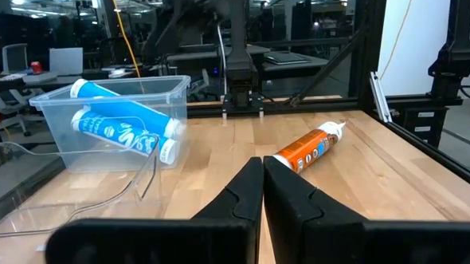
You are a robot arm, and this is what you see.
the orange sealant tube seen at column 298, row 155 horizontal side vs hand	Right.
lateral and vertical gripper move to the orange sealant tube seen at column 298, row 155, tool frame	Right by 8.9 centimetres / down by 14.8 centimetres.
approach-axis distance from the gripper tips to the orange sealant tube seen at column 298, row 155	30.0 centimetres.
